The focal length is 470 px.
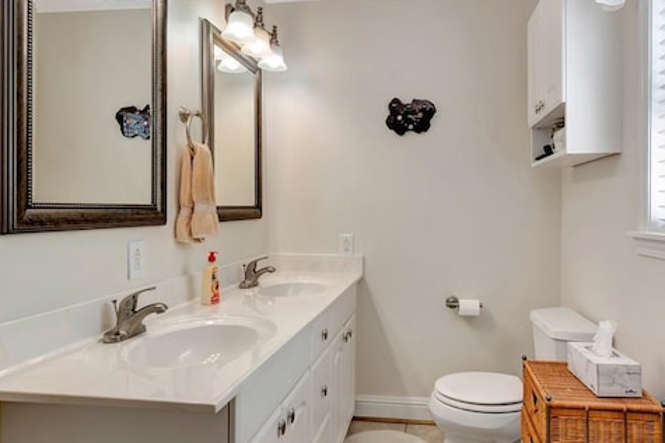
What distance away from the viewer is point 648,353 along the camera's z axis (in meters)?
1.53

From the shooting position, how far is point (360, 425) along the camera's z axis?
2.68 m

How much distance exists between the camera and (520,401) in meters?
1.97

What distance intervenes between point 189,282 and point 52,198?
71cm

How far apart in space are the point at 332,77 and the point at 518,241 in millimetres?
1404

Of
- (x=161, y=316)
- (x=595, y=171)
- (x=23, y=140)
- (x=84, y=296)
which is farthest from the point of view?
(x=595, y=171)

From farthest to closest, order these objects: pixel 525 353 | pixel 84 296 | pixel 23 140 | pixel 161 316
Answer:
pixel 525 353, pixel 161 316, pixel 84 296, pixel 23 140

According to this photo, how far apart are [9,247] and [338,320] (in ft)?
4.34

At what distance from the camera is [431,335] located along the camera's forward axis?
2.67 meters

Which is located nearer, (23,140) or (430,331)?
(23,140)

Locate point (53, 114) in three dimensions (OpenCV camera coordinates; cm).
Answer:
(-71, -28, 122)

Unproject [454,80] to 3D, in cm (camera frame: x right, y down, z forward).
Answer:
(69, -79, 257)

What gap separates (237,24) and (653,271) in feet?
6.01

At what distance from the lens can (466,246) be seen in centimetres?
260

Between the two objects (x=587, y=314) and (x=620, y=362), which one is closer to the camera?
(x=620, y=362)

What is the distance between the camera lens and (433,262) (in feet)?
8.69

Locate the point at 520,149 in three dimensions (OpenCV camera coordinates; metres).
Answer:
(1.03, -0.40, 2.51)

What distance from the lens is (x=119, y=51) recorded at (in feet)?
4.85

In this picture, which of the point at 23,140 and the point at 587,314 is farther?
the point at 587,314

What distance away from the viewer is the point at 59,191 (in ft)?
4.12

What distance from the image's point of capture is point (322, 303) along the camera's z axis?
183 centimetres

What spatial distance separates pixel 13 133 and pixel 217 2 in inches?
51.3

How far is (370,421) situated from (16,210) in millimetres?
2182
